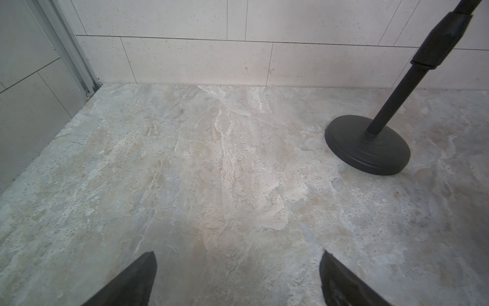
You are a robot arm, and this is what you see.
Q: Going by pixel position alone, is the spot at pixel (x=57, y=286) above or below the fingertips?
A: In the camera image, the spot at pixel (x=57, y=286) is below the fingertips.
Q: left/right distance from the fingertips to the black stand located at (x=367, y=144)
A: I'd say 18.9 cm to the right.
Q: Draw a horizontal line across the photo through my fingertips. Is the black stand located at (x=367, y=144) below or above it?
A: In the photo, the black stand located at (x=367, y=144) is above the fingertips.
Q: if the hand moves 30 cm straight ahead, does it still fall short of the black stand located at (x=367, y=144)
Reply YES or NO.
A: NO
